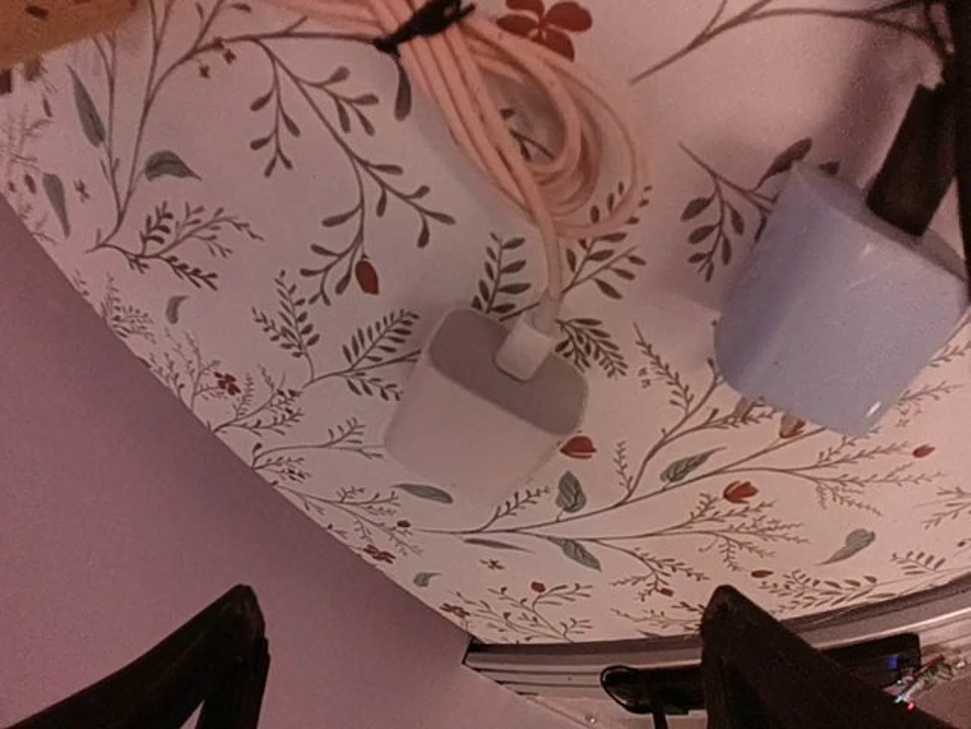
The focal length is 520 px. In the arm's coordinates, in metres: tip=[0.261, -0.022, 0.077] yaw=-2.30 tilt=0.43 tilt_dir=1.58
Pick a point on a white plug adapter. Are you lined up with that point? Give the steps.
White plug adapter: at (474, 429)
Where the gripper would land: (540, 461)
Gap right in the picture ~ -0.017 m
Gap up in the picture ~ 0.006 m
Picture right, in the arm's axes = (cos(yaw), sin(yaw)) = (cos(-2.30), sin(-2.30)) = (-0.666, -0.746)
Picture up, in the arm's axes = (-sin(yaw), cos(yaw)) = (0.746, -0.666)
Move = gap right * picture right + gap up * picture up = -0.017 * (-0.666, -0.746) + 0.006 * (0.746, -0.666) = (0.016, 0.009) m
Target = tip + move = (0.261, -0.022) + (0.016, 0.009) = (0.277, -0.013) m
Length of the move = sqrt(0.016**2 + 0.009**2) = 0.018 m
Lined up (within 0.02 m)? 0.018 < 0.02, so yes
